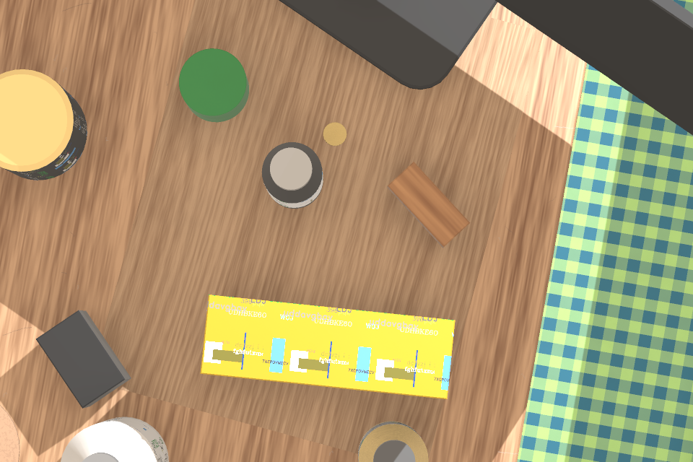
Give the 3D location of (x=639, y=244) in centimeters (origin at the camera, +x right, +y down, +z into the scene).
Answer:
(32.2, 1.5, 286.0)

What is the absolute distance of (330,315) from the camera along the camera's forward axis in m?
1.766

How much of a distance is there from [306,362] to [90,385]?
8.71 inches

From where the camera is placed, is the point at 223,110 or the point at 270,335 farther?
the point at 223,110

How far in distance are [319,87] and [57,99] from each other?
21.8cm

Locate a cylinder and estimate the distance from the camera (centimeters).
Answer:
(214, 85), 192.5 centimeters

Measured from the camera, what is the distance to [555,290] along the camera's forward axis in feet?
9.375

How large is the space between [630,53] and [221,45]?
0.376 meters

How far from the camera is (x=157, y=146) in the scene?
198.1 centimetres

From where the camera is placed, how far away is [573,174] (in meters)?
2.863

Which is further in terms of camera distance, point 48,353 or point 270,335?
point 48,353

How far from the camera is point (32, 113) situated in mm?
1872

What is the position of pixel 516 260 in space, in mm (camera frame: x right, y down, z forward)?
(129, 22, 1978)

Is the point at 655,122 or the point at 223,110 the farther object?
the point at 655,122

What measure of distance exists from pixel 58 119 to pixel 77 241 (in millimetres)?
138

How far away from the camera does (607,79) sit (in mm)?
2867

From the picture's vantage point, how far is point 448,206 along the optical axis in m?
1.957

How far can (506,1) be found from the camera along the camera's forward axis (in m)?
1.866
